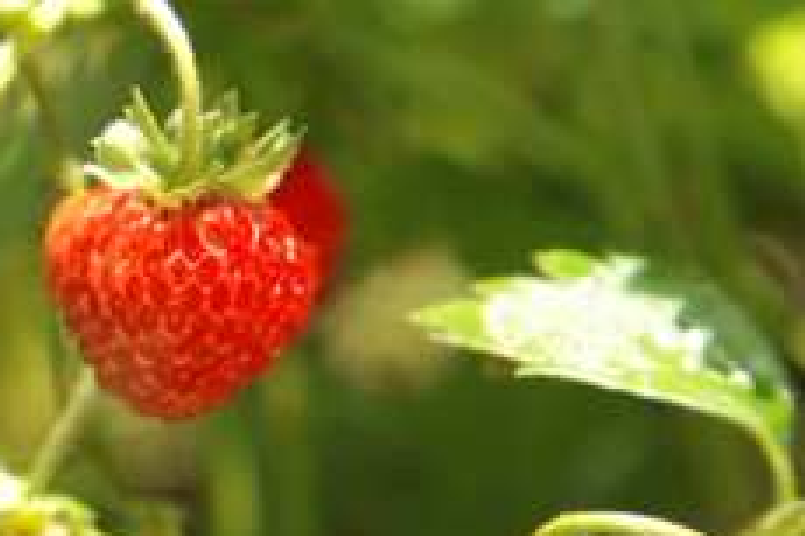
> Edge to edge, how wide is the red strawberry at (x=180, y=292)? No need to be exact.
roughly 20 millimetres
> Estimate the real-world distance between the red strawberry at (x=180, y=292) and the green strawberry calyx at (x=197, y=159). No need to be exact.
roughly 10 millimetres
